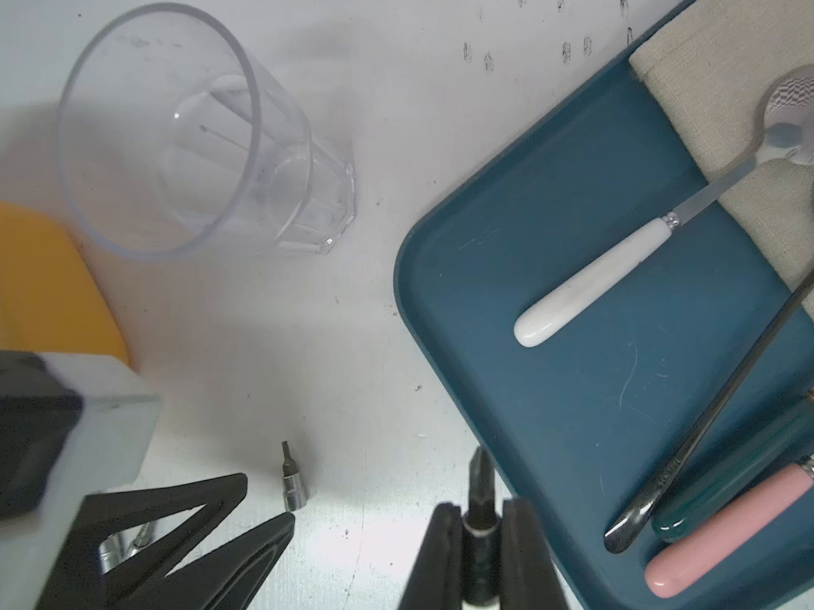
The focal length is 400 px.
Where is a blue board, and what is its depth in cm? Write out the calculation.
Position in the image: (577, 408)
Endpoints: (511, 487), (782, 283)
Span in pixels = sqrt((782 - 511)^2 + (487 - 283)^2) = 339 px
True span: about 15.4 cm
Distance from the camera = focal length * true span / span in pixels = 400 * 15.4 / 339 = 18.2 cm
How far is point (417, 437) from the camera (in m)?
0.212
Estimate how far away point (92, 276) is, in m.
0.250
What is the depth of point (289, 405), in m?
0.225
